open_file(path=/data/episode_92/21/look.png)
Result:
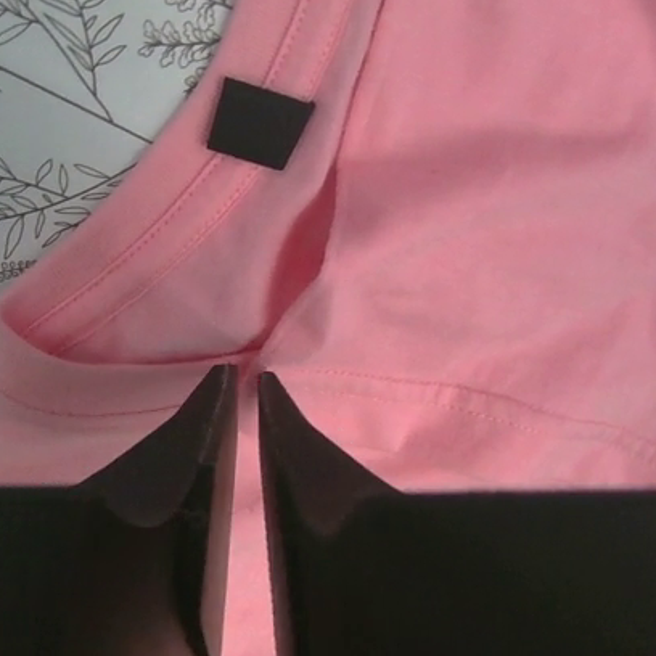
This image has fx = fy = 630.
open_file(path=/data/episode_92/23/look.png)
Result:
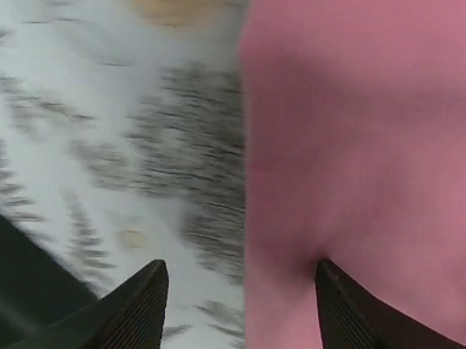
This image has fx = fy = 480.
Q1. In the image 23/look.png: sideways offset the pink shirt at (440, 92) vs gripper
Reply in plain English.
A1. With respect to the gripper tips, the lateral displacement of the pink shirt at (440, 92) is 46 millimetres right.

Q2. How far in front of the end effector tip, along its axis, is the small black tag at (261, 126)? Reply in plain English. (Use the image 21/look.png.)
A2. The forward offset of the small black tag at (261, 126) from the gripper's fingertips along the gripper's pointing direction is 37 millimetres.

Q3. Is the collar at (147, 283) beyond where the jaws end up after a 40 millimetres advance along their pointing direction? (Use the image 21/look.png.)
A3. No.

